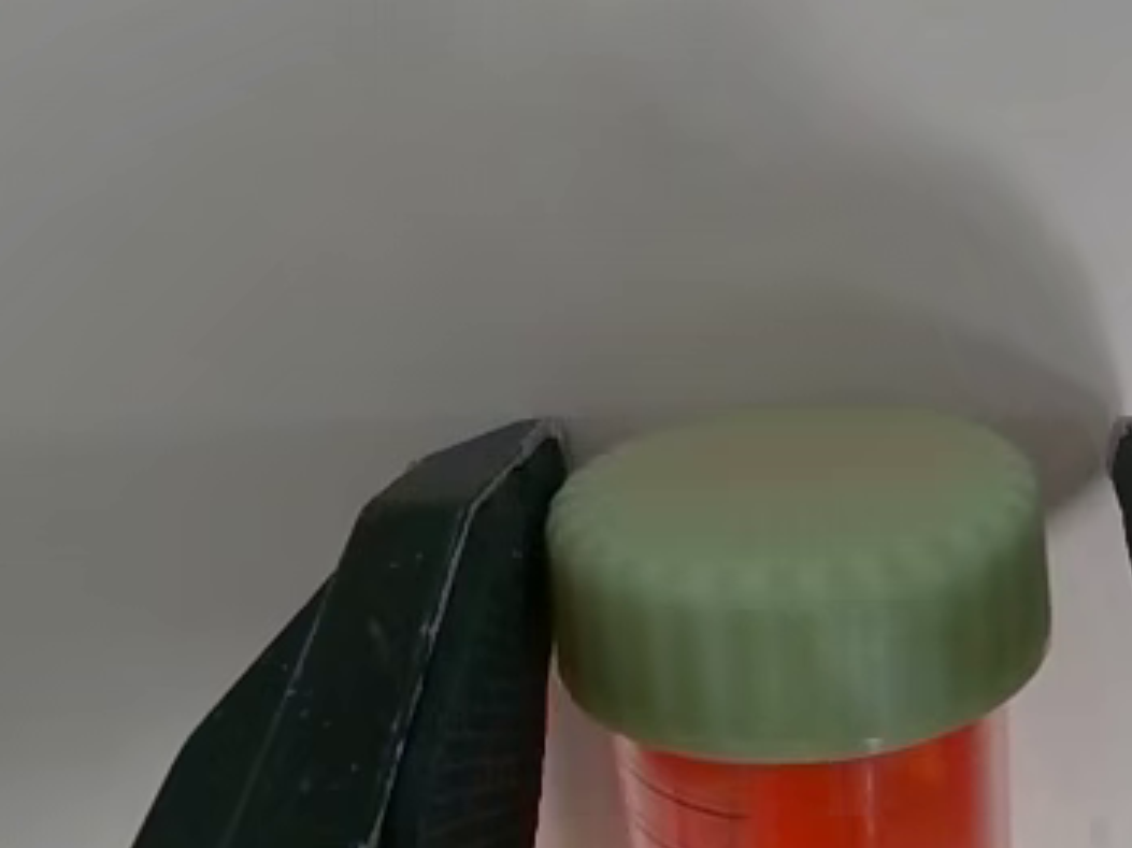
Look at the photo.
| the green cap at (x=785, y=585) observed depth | 8.1 centimetres |
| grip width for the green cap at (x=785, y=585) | 3.5 centimetres |
